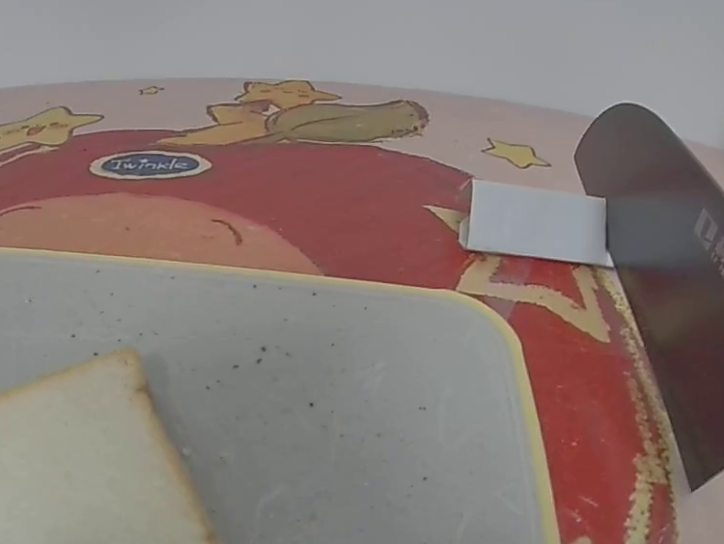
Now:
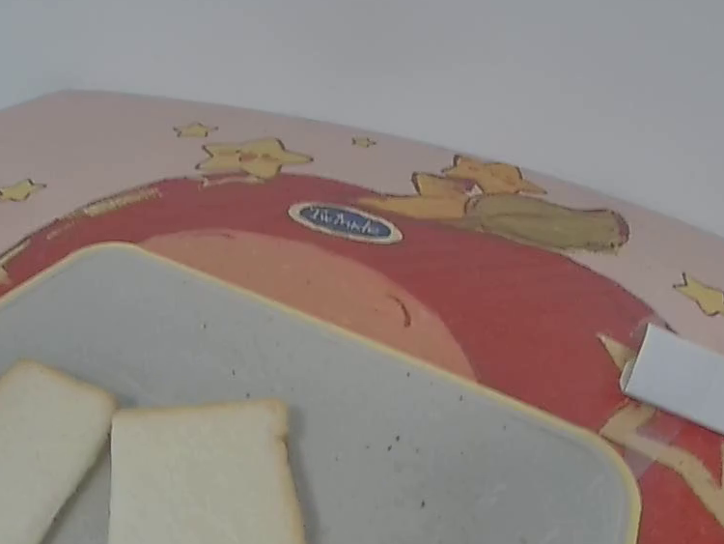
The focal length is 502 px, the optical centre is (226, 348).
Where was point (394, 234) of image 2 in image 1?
[202, 164]
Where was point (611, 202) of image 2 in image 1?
[403, 93]
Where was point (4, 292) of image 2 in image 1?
out of view
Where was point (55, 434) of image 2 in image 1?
out of view
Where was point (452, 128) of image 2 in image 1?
[235, 57]
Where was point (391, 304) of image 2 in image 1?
[217, 228]
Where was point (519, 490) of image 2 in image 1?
[400, 362]
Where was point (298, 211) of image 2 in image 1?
[100, 166]
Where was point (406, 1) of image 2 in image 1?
out of view
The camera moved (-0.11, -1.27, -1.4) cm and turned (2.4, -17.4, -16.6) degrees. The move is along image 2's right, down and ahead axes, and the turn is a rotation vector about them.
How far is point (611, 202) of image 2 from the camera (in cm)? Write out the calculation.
Match in image 1: (403, 93)
Lens distortion: too large to triangulate
Depth ≈ 29.7 cm
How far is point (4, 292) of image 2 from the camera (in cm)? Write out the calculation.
Match in image 1: out of view, so can't triangulate
Depth ≈ 23.0 cm
